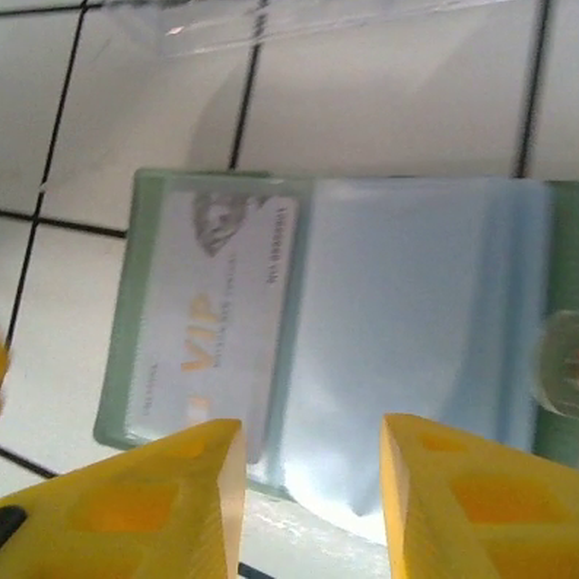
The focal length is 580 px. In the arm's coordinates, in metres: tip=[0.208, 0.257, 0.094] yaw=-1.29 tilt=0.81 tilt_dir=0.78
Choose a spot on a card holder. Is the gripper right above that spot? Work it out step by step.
Card holder: at (414, 317)
Going straight down, the gripper lands at: (427, 414)
Error right in the image ≈ -0.003 m
Error up in the image ≈ 0.027 m
Image right, in the arm's axes = (cos(yaw), sin(yaw)) = (cos(-1.29), sin(-1.29)) = (0.277, -0.961)
Image up, in the arm's axes = (-sin(yaw), cos(yaw)) = (0.961, 0.277)
Move = error right × image right + error up × image up = -0.003 × (0.277, -0.961) + 0.027 × (0.961, 0.277) = (0.025, 0.010) m
New position = tip + move = (0.208, 0.257) + (0.025, 0.010) = (0.233, 0.267) m
Distance to move = √(0.025² + 0.010²) = 0.027 m
Lined up (within 0.02 m)? 0.027 ≥ 0.02, so no
